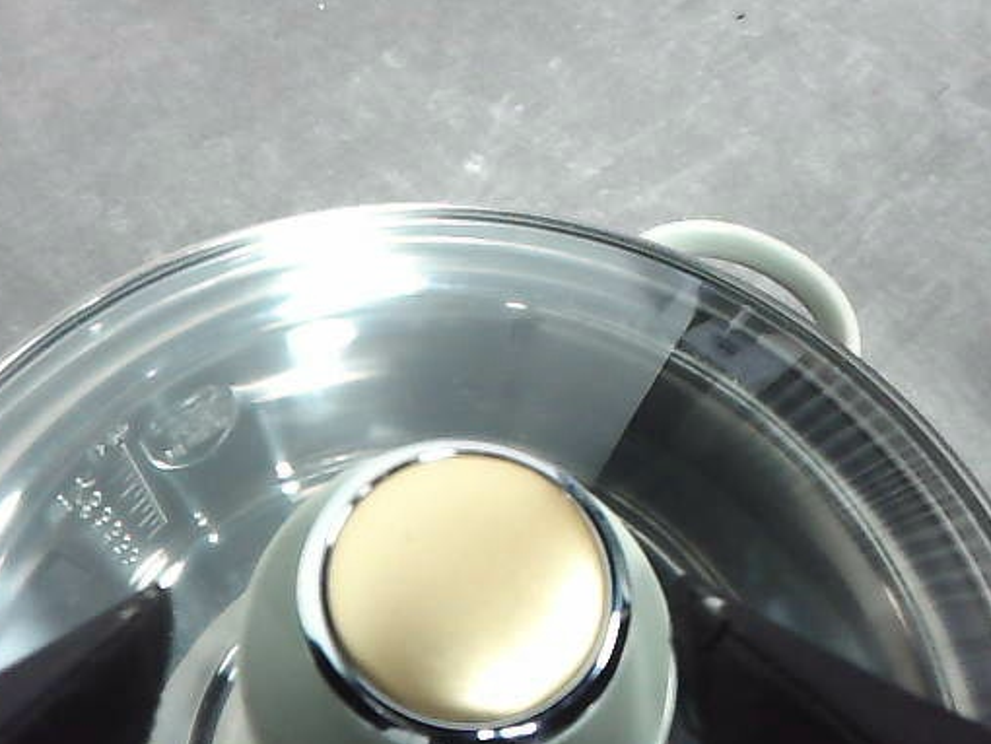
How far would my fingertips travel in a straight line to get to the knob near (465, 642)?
1.3 cm
